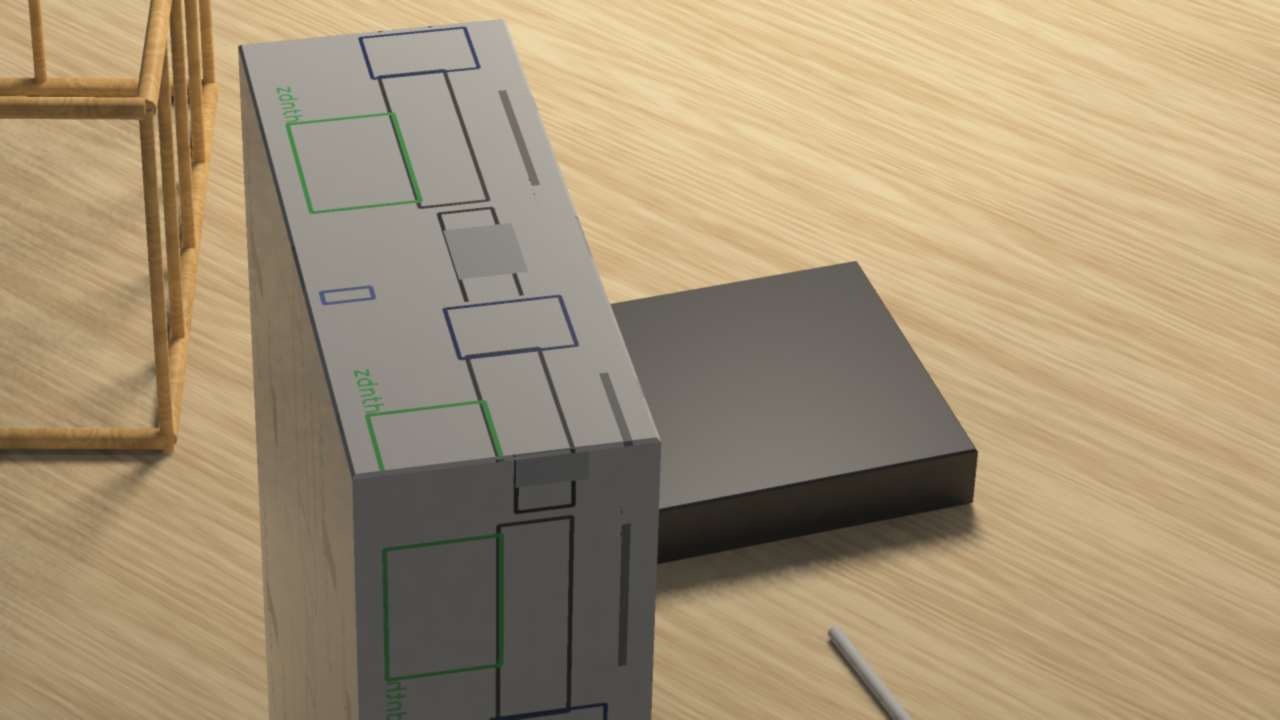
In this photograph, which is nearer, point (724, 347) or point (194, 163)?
point (724, 347)

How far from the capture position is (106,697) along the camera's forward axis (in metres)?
1.022

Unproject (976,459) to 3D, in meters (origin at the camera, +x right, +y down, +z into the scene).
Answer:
(0.097, 0.029, 1.087)

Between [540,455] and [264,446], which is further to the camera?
[264,446]

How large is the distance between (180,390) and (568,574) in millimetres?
371

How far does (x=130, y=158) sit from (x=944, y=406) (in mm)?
295

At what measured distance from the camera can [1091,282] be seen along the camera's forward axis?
118.6 cm

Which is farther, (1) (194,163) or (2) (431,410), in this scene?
(1) (194,163)

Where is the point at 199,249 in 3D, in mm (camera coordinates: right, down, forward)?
(-137, -34, 1181)

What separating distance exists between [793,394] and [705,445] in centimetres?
3.6

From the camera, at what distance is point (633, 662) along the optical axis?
792 mm

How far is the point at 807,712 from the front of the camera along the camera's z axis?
1.025m

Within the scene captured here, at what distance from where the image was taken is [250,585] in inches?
41.76

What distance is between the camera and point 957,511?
109.4cm

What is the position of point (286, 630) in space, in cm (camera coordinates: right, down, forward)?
(-8.6, 6.6, 91.9)

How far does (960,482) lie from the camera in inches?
42.92

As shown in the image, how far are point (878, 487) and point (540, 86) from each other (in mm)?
248

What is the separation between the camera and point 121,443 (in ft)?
3.617

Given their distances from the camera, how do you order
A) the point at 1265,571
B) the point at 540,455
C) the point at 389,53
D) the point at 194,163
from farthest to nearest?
the point at 194,163 > the point at 1265,571 > the point at 389,53 > the point at 540,455

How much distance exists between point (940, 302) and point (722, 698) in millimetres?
197

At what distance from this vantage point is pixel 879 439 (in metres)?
1.087

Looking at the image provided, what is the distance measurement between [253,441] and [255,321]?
8.28 inches

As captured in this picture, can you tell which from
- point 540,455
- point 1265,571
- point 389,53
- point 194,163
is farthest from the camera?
point 194,163
